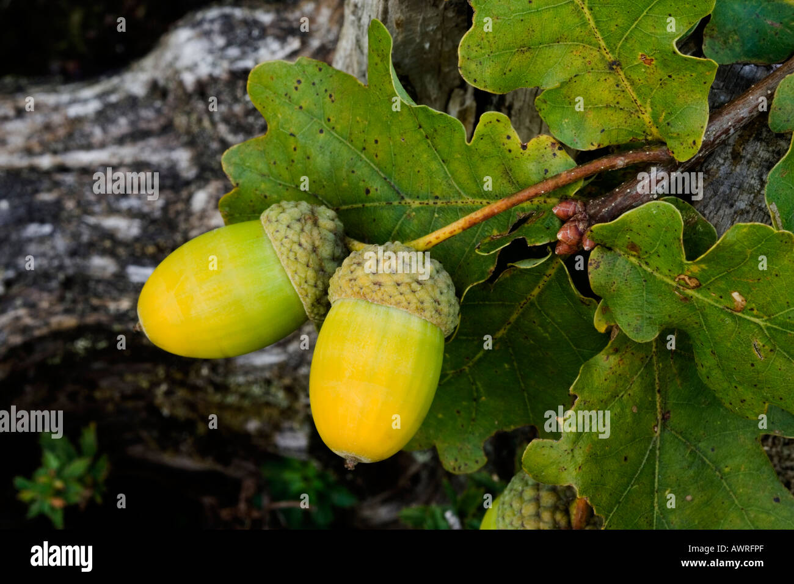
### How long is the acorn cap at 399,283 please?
1.7 cm

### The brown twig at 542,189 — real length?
3.9 cm

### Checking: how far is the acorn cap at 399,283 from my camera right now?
13.4 cm

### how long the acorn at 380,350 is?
3.1 cm

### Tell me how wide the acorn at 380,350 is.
1.7 cm

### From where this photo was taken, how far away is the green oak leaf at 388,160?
14.7 cm

